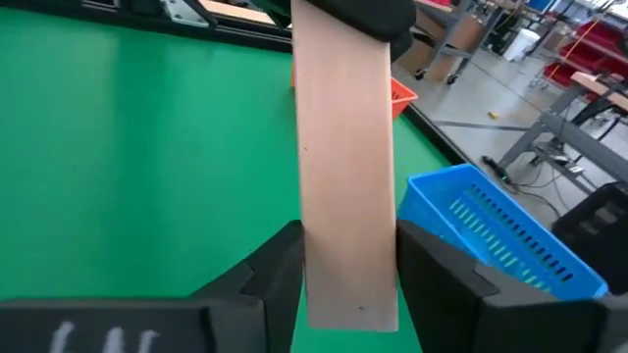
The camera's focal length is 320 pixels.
The gap between the jaw tips and the bar @ (346, 168) is about 2.5 cm.
